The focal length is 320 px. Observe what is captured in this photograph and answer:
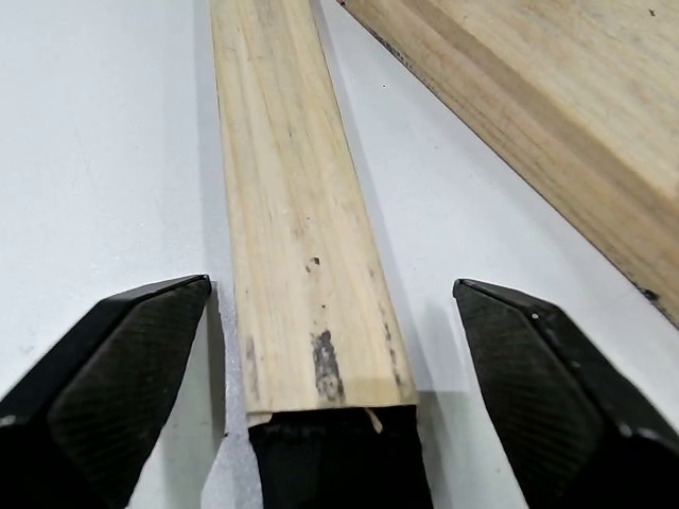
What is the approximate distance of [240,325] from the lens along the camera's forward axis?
7.8cm

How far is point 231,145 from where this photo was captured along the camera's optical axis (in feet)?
0.332

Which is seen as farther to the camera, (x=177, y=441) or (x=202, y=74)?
(x=202, y=74)

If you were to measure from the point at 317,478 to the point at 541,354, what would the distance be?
5.1cm

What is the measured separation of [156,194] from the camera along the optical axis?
0.389 feet

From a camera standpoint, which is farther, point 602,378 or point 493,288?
point 493,288

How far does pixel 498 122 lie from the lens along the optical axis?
132 mm

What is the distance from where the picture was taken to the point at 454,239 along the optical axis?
0.121 meters

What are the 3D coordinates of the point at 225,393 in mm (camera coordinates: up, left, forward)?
(-36, 34, 95)

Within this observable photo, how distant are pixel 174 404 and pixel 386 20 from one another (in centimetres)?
18.0

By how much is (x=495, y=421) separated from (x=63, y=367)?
0.088m

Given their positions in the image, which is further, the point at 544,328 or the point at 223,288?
the point at 223,288

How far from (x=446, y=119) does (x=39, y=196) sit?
0.164 meters

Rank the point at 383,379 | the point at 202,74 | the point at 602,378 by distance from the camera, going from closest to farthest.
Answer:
the point at 602,378 → the point at 383,379 → the point at 202,74

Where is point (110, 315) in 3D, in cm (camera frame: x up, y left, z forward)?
(-0.9, 4.5, 6.4)

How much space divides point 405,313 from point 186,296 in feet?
0.222

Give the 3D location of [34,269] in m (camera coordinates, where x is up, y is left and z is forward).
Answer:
(0.001, 0.100, 0.104)

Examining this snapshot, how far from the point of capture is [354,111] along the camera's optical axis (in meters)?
0.142

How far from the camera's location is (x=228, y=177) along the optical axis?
9.7 cm

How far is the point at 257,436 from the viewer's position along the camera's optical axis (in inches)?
2.78

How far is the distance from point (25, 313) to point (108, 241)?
32mm

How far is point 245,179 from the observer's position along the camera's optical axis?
0.096 m

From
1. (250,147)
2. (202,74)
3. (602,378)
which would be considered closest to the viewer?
(602,378)
